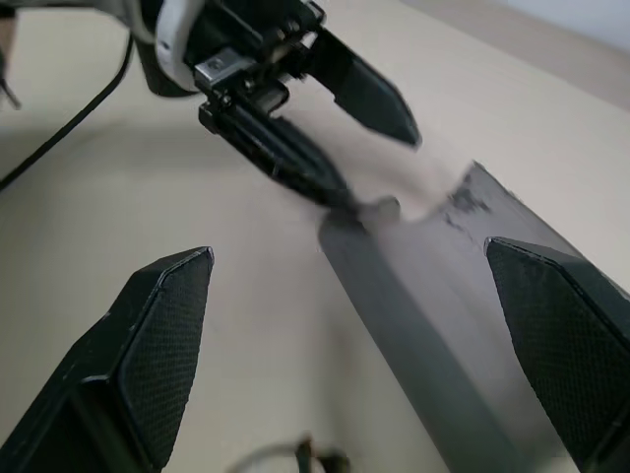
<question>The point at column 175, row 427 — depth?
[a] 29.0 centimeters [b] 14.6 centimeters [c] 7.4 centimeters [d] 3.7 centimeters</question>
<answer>c</answer>
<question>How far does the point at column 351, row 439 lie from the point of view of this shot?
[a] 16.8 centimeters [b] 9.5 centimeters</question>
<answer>a</answer>
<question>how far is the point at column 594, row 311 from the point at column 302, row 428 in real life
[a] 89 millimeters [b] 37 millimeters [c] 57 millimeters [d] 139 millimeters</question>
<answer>d</answer>
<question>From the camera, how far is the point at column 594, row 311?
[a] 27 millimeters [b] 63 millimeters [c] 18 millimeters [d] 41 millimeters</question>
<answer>b</answer>
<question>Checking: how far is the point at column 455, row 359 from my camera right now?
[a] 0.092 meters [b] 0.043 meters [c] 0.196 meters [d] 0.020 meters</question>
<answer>c</answer>
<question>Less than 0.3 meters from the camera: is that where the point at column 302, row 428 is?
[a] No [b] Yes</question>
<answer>b</answer>
